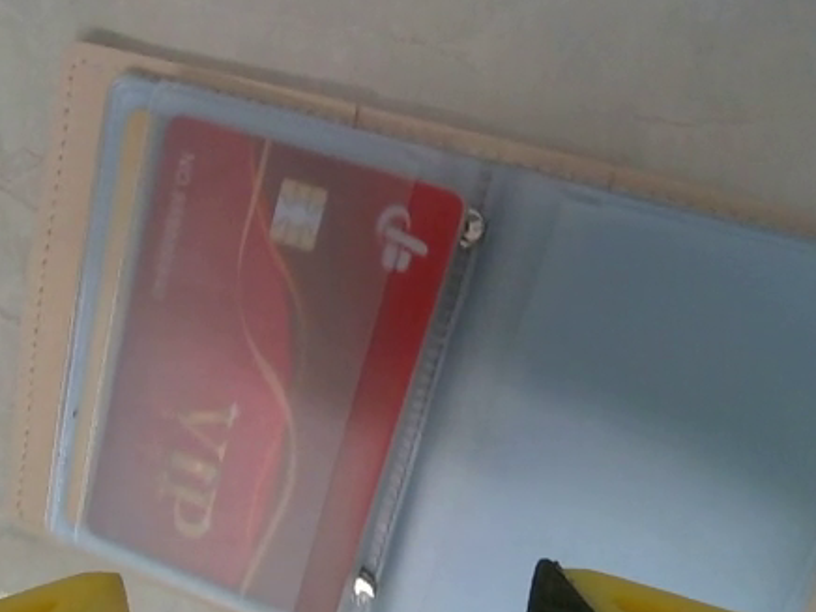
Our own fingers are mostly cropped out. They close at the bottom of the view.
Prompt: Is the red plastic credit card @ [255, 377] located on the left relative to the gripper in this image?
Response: yes

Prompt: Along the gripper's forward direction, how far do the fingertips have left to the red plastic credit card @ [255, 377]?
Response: Approx. 5.0 cm.

